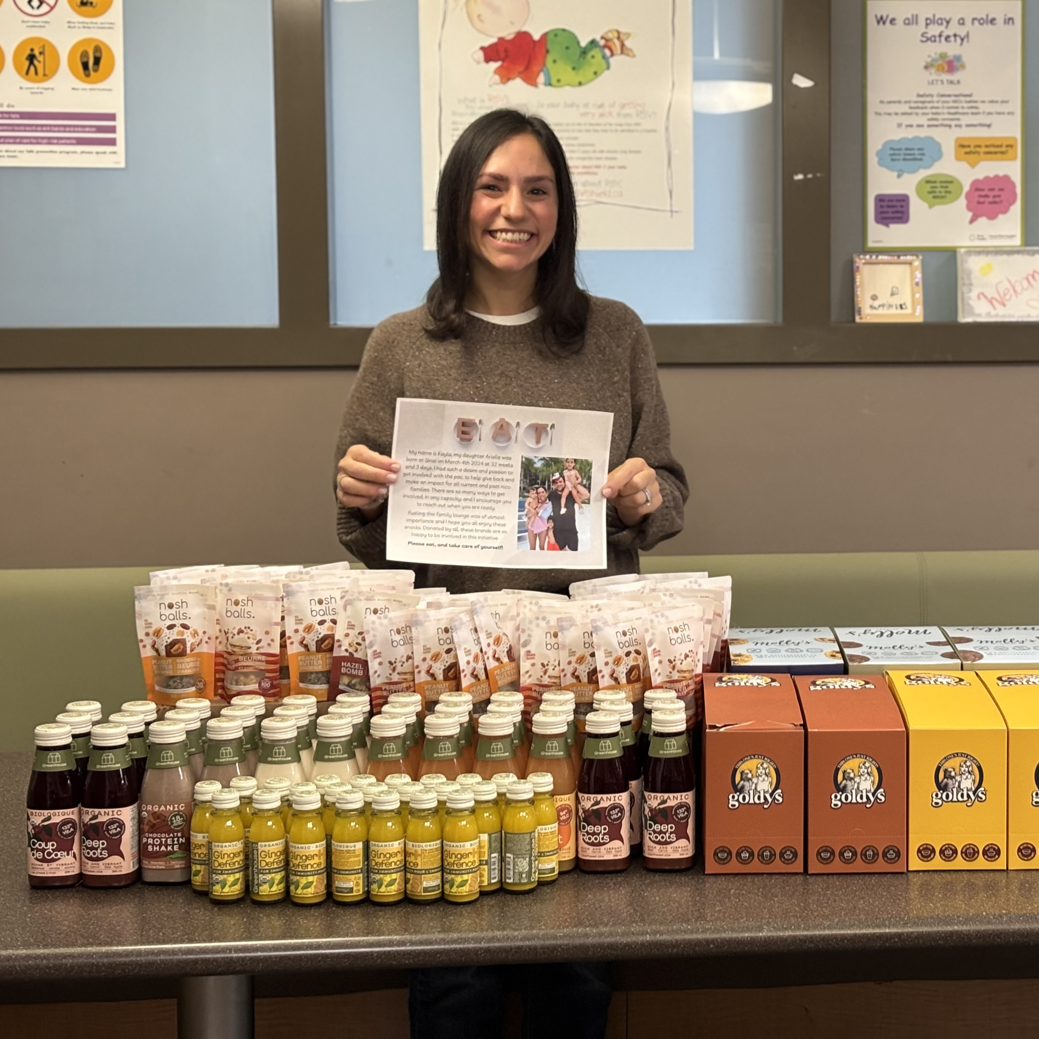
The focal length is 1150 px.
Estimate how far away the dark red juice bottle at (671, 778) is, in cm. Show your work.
Edge pixels: (669, 708), (668, 870)
Actual size ≈ 19.5 cm
Apparent size = sqrt((669 - 668)^2 + (870 - 708)^2) = 162 px
Distance from the camera = focal length * actual size / apparent size = 1150 * 19.5 / 162 = 138.4 cm
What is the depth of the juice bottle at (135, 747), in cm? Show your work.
Edge pixels: (109, 716), (141, 783)
Actual size ≈ 9.1 cm
Apparent size = sqrt((141 - 109)^2 + (783 - 716)^2) = 74 px
Distance from the camera = focal length * actual size / apparent size = 1150 * 9.1 / 74 = 141.4 cm
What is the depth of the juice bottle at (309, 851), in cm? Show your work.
Edge pixels: (308, 785), (307, 904)
Actual size ≈ 13.4 cm
Apparent size = sqrt((308 - 307)^2 + (904 - 785)^2) = 119 px
Distance from the camera = focal length * actual size / apparent size = 1150 * 13.4 / 119 = 129.5 cm
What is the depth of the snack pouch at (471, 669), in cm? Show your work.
Edge pixels: (460, 610), (482, 713)
Actual size ≈ 14.1 cm
Apparent size = sqrt((482 - 460)^2 + (713 - 610)^2) = 105 px
Distance from the camera = focal length * actual size / apparent size = 1150 * 14.1 / 105 = 154.4 cm
